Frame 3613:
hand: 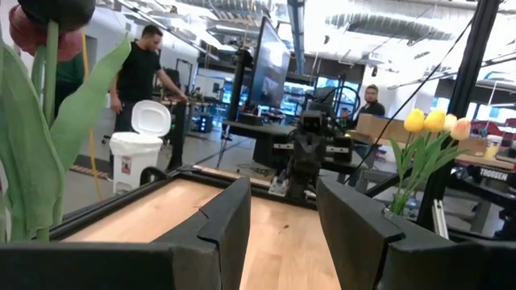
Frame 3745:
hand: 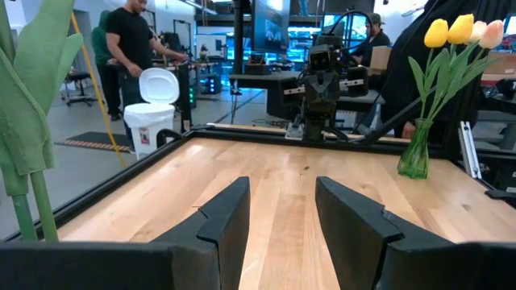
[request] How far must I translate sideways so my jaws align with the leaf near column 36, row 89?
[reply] 11.0 centimeters left
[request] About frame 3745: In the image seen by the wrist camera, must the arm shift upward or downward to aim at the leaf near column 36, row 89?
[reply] up
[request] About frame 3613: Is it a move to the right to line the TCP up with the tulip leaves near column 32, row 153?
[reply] nope
